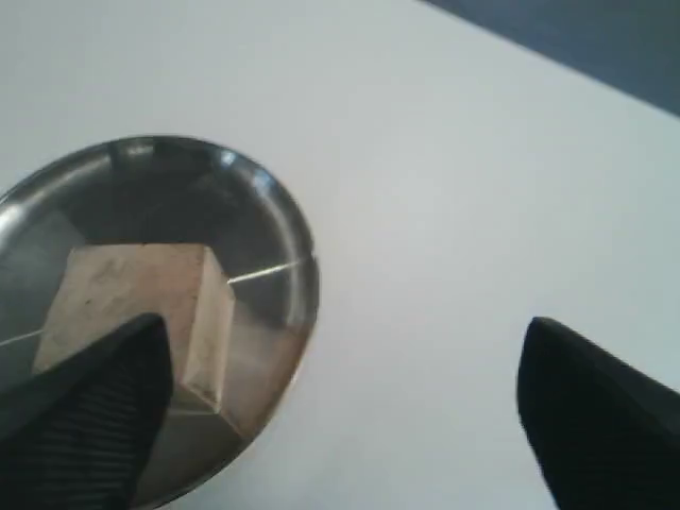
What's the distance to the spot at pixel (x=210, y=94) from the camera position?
0.440 m

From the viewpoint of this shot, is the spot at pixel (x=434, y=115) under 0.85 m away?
yes

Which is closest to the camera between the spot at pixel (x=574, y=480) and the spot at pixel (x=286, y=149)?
the spot at pixel (x=574, y=480)

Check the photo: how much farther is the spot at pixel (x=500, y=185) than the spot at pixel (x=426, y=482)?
0.086 m

